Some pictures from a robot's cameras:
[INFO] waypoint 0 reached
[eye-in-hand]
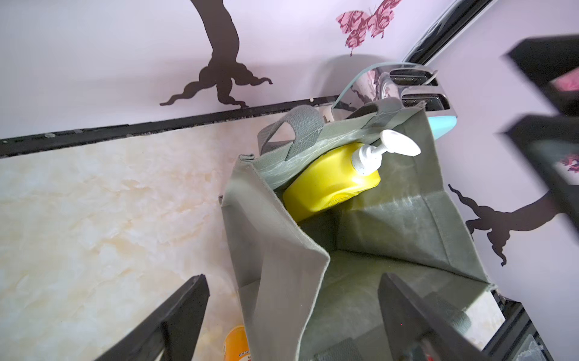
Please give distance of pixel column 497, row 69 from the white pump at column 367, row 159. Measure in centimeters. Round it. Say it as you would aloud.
fifty-seven centimetres

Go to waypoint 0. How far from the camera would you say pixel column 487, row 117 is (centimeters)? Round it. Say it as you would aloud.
fifty-six centimetres

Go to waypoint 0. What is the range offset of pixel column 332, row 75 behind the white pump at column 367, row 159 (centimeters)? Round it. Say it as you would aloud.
thirty-four centimetres

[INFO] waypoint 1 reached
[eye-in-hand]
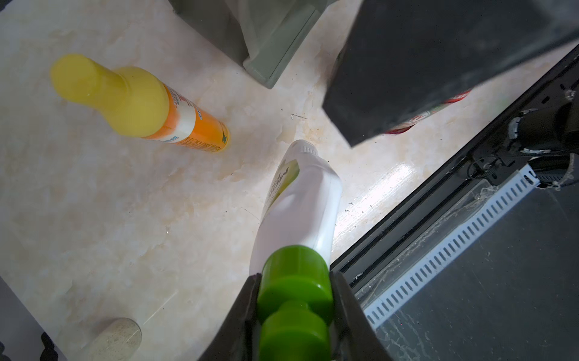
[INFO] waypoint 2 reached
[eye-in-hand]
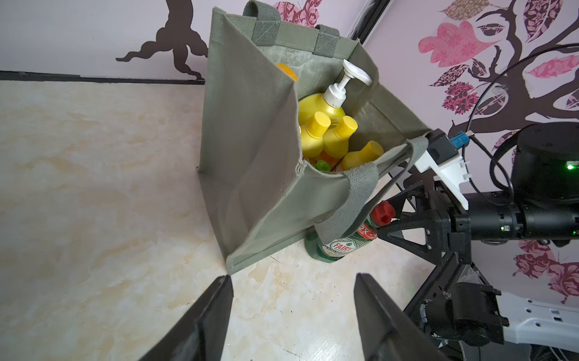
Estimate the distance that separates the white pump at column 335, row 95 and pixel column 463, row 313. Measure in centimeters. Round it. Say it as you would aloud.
forty-five centimetres

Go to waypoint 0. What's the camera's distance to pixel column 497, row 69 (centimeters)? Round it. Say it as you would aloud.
fifty-three centimetres

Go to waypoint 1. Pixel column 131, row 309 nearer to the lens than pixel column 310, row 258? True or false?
false

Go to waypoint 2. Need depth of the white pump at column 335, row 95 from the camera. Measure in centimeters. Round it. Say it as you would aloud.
thirty-four centimetres

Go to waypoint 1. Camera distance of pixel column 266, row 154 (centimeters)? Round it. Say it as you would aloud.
thirty-six centimetres

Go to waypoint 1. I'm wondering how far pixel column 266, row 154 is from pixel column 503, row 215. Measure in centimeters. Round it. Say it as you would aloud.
forty-four centimetres

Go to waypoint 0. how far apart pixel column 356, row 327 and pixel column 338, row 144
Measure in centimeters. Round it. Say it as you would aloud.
twenty centimetres

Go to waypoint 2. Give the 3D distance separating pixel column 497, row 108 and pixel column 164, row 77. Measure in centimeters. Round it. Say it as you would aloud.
ninety centimetres

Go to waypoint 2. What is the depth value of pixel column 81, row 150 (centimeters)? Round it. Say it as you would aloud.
thirty-five centimetres

